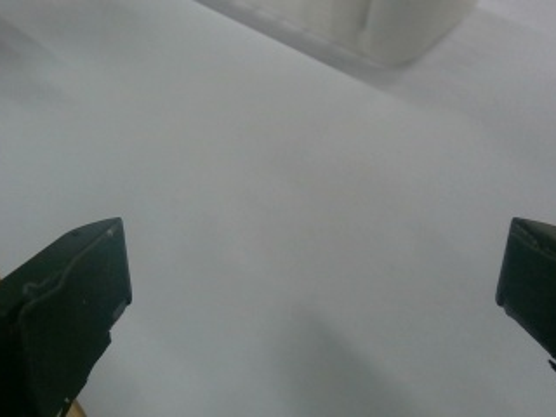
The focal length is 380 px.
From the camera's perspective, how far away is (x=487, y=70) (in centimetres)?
25.1

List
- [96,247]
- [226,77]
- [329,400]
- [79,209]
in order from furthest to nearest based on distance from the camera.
[226,77] > [79,209] > [329,400] > [96,247]

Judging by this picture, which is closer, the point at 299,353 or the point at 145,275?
the point at 299,353

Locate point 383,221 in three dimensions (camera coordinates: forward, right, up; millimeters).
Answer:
(183, 51, -6)

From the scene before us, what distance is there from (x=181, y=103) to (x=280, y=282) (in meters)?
0.134

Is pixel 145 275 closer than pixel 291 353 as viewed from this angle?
No

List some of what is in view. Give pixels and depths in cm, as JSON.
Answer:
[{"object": "container", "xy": [398, 26], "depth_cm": 22.2}]

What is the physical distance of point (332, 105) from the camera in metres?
0.232

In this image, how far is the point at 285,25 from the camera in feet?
0.928

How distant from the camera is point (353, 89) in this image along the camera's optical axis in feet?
0.788

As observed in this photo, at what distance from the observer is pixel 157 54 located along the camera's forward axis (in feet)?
0.866

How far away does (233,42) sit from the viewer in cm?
27.2

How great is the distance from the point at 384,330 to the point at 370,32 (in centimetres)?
18.2

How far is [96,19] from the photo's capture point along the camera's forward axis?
288 mm

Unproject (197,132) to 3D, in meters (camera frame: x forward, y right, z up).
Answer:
(0.220, -0.047, 0.044)

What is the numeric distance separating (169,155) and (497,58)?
0.231 metres

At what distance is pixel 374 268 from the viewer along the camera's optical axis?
0.170m

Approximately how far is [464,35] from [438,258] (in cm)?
19.3
